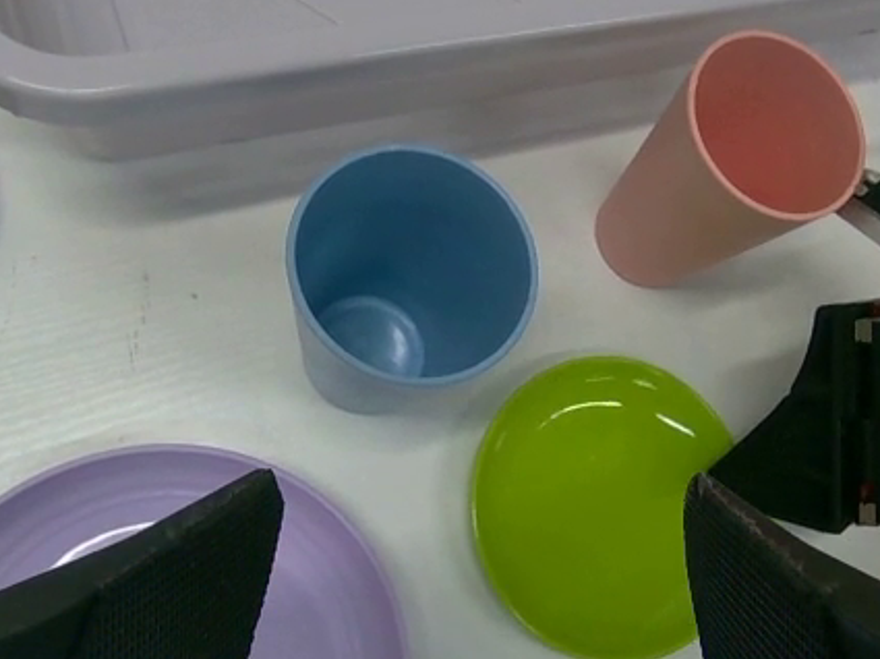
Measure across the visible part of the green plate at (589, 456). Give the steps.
Real size ≈ 14.7 cm
Edge pixels: (566, 651), (620, 360)
Size in the image = √((620 − 566)² + (651 − 360)²) = 296 px
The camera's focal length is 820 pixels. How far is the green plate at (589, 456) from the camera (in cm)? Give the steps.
Depth = focal length × real size / size in the image = 820 × 14.7 / 296 = 40.7 cm
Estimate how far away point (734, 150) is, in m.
0.412
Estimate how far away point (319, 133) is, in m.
0.410
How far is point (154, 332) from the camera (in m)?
0.367
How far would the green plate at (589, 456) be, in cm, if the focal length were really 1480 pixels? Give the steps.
Depth = focal length × real size / size in the image = 1480 × 14.7 / 296 = 73.5 cm
